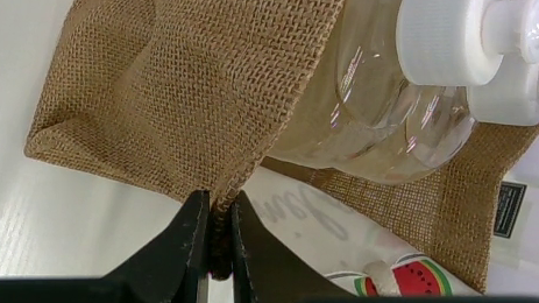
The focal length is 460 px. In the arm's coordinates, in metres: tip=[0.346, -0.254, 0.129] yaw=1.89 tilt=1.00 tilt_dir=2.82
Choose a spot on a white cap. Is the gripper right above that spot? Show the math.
White cap: pixel (460, 21)
Where the gripper would land: (154, 184)
Gap right in the picture ~ 0.023 m
Gap up in the picture ~ 0.054 m
Picture right, in the arm's axes = (cos(yaw), sin(yaw)) = (cos(1.89), sin(1.89)) = (-0.314, 0.949)
Picture up, in the arm's axes = (-sin(yaw), cos(yaw)) = (-0.949, -0.314)
Move = gap right * picture right + gap up * picture up = 0.023 * (-0.314, 0.949) + 0.054 * (-0.949, -0.314) = (-0.058, 0.005) m
Goal = tip + move = (0.346, -0.254) + (-0.058, 0.005) = (0.288, -0.249) m
Distance to move = sqrt((-0.058)**2 + 0.005**2) = 0.058 m
Lined up (within 0.02 m)? 0.058 >= 0.02, so no
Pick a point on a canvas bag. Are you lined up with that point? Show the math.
Canvas bag: pixel (199, 23)
Where the gripper would land: (154, 184)
Gap right in the picture ~ 0.002 m
Gap up in the picture ~ 0.058 m
Picture right, in the arm's axes = (cos(yaw), sin(yaw)) = (cos(1.89), sin(1.89)) = (-0.314, 0.949)
Picture up, in the arm's axes = (-sin(yaw), cos(yaw)) = (-0.949, -0.314)
Move = gap right * picture right + gap up * picture up = 0.002 * (-0.314, 0.949) + 0.058 * (-0.949, -0.314) = (-0.056, -0.016) m
Goal = tip + move = (0.346, -0.254) + (-0.056, -0.016) = (0.290, -0.270) m
Distance to move = sqrt((-0.056)**2 + (-0.016)**2) = 0.058 m
Lined up (within 0.02 m)? 0.058 >= 0.02, so no
